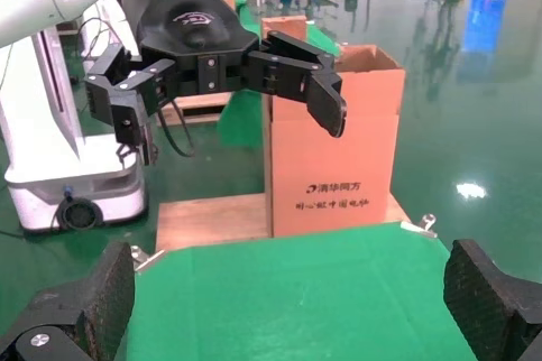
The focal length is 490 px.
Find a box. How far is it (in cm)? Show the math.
Pixel: (329, 173)
Edge pixels: (267, 142), (395, 138)
Size in pixels = sqrt((395 - 267)**2 + (142 - 138)**2) = 128 px
Real size ~ 38.3 cm
Depth = focal length * real size / size in pixels = 490 * 38.3 / 128 = 146.6 cm
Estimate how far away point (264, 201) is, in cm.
219.9
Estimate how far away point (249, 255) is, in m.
0.911
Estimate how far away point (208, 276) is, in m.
0.867
